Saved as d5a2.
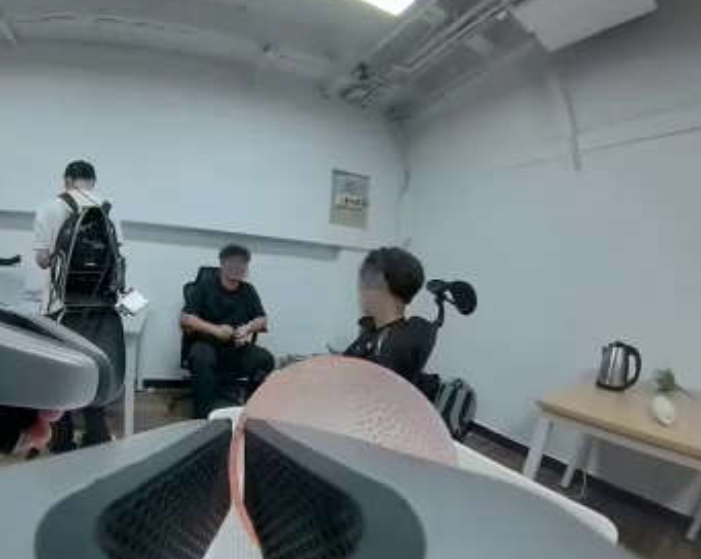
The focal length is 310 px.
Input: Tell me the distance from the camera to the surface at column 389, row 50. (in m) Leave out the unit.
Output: 2.64
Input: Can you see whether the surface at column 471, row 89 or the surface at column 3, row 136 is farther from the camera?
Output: surface at column 471, row 89
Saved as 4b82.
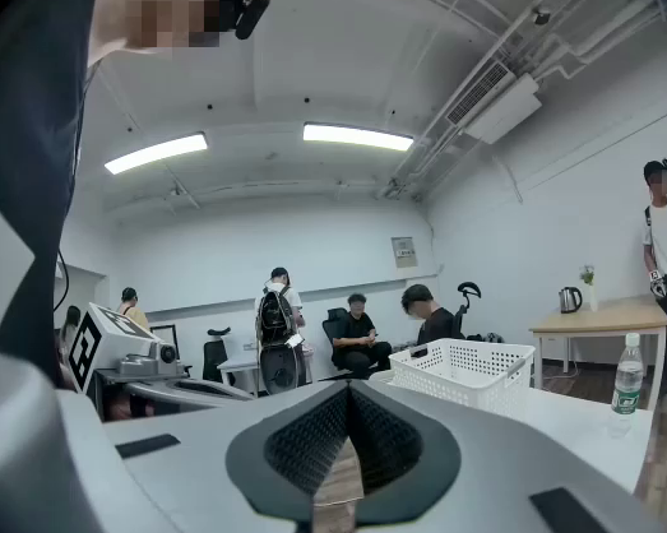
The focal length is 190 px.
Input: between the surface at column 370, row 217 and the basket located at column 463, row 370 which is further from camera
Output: surface at column 370, row 217
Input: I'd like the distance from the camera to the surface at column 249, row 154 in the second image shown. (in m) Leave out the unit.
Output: 2.42
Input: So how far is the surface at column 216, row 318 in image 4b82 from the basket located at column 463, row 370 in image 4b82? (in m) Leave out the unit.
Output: 3.09
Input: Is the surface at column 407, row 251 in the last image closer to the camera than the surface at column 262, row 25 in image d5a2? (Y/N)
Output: N
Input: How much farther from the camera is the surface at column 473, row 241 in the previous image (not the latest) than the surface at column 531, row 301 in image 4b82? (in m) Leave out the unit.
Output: 1.18
